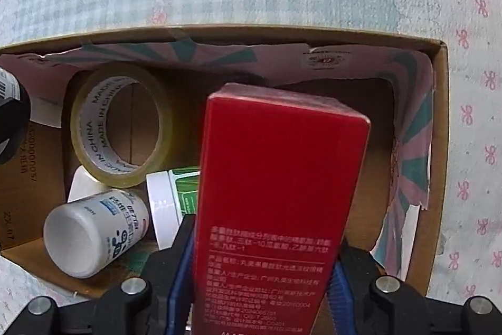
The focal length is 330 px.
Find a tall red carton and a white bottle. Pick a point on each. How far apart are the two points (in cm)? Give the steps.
Tall red carton: pixel (281, 155), depth ≈ 7.7 cm
White bottle: pixel (85, 234), depth ≈ 17.0 cm
Gap in the image plane ≈ 12.1 cm
Depth gap = 17.0 − 7.7 = 9.3 cm
Distance = √(gap in the image plane² + depth gap²) = √(12.1² + 9.3²) = 15.3 cm
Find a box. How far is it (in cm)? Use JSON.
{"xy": [26, 186], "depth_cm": 23.2}
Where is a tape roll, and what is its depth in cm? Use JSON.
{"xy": [91, 108], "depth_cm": 24.6}
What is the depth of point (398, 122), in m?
0.211
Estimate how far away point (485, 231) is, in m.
0.217
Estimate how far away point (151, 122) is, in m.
0.266
